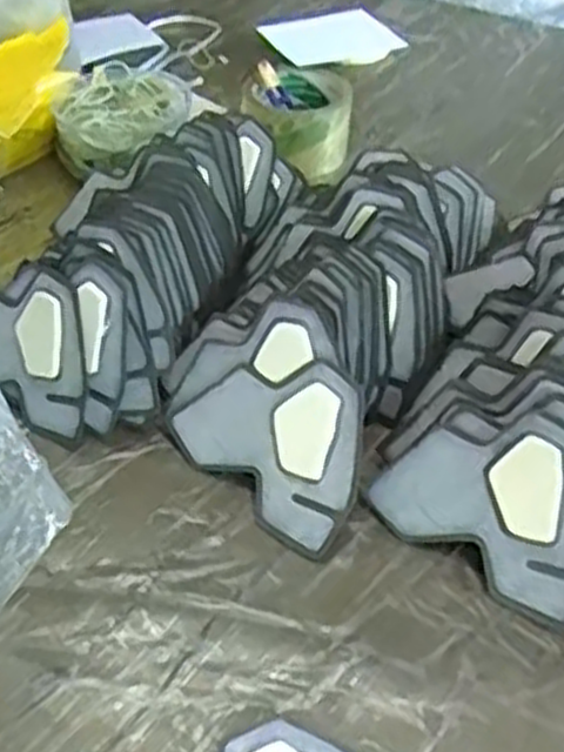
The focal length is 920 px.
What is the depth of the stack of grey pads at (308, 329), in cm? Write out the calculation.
Edges: (459, 168), (264, 527)
True size ≈ 27.6 cm
Apparent size = √((459 − 264)² + (527 − 168)²) = 409 px
Depth = focal length × true size ÷ apparent size = 920 × 27.6 ÷ 409 = 62.1 cm
